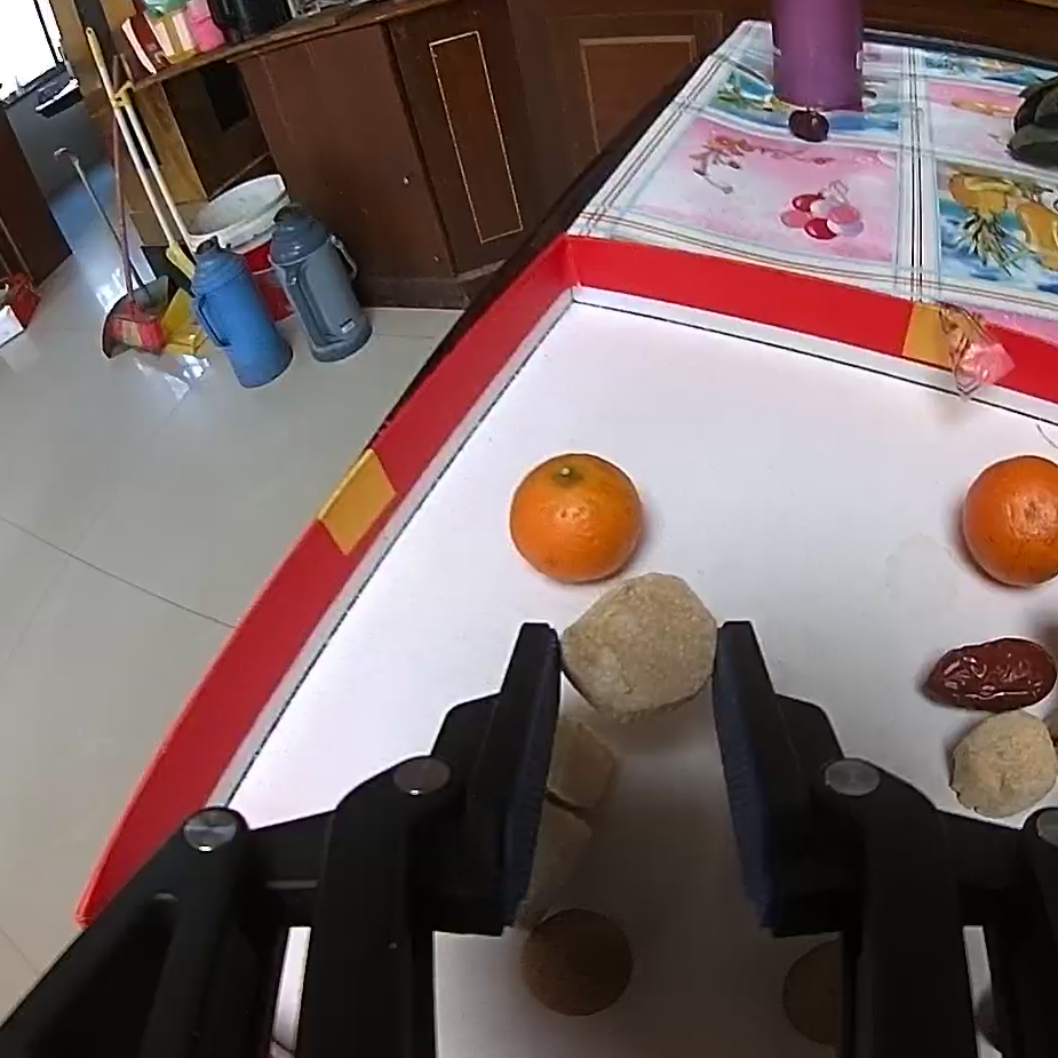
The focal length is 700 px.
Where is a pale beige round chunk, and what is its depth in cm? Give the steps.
Pixel: (641, 652)
Edge pixels: (582, 696), (701, 603)
Size in pixels = sqrt((701 - 582)^2 + (696 - 603)^2) = 151 px
Real size ≈ 2.6 cm
Depth = focal length * real size / size in pixels = 700 * 2.6 / 151 = 12.1 cm
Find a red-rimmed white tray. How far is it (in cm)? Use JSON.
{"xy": [787, 424], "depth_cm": 21.2}
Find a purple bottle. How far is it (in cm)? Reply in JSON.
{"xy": [806, 63], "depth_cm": 39.3}
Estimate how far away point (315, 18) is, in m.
1.117
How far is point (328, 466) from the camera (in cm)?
130.3
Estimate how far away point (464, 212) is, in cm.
141.7
